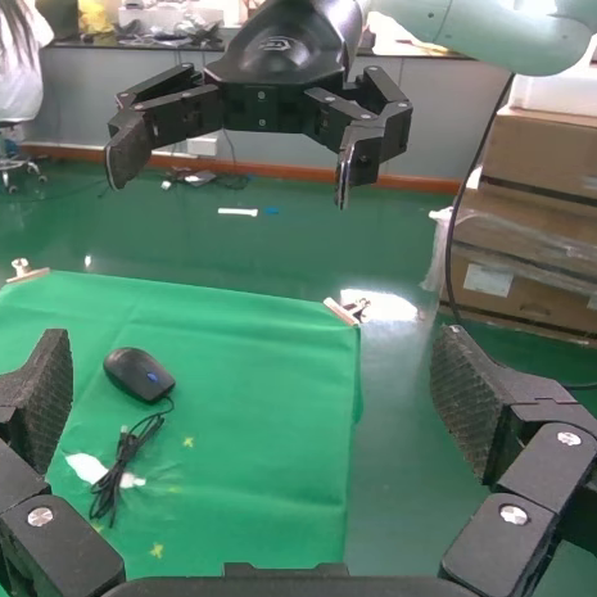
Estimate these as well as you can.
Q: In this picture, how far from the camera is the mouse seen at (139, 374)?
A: Roughly 71.6 centimetres
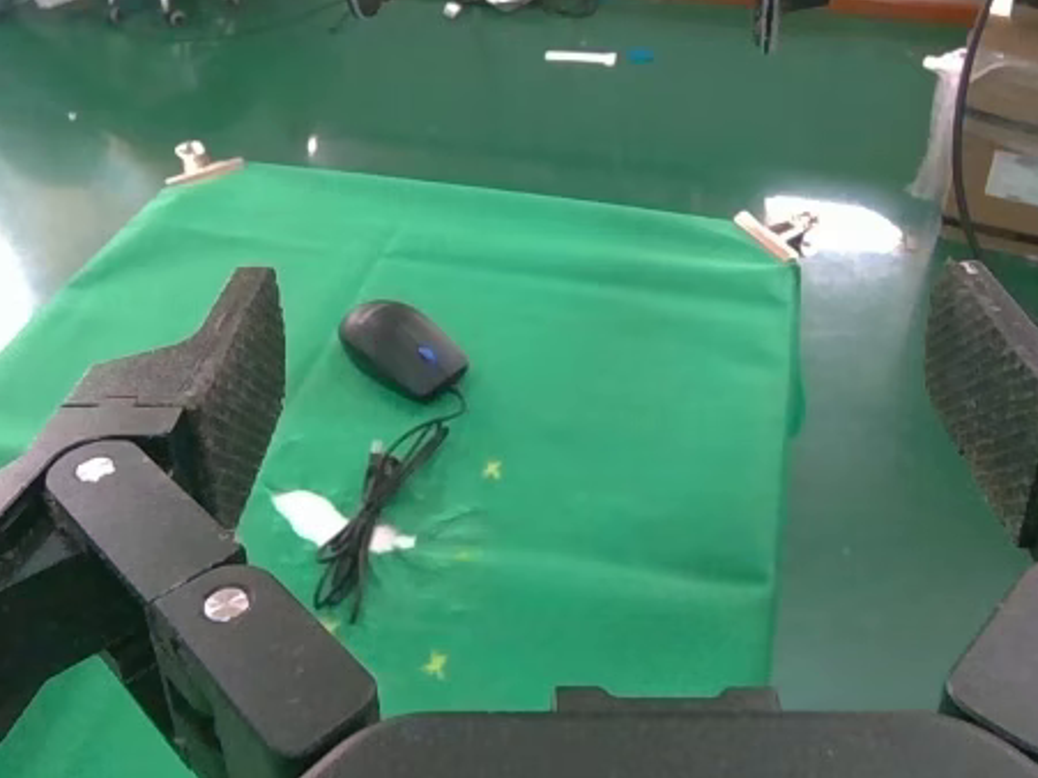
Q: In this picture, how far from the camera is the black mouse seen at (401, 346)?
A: Roughly 71.7 centimetres
